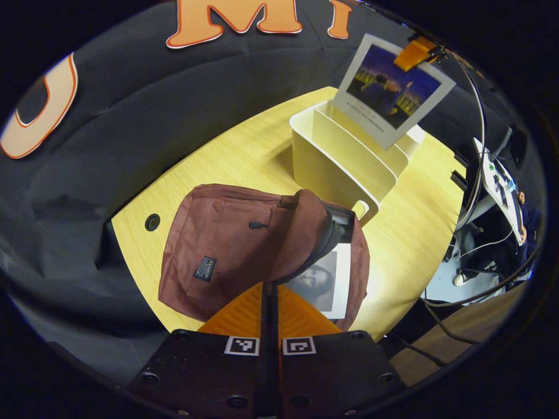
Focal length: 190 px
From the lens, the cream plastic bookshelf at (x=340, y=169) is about 11.9 in away.
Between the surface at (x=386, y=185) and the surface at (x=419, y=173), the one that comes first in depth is the surface at (x=386, y=185).
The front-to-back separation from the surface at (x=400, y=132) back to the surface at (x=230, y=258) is 3.5 in.
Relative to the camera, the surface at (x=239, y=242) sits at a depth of 13.2 in.
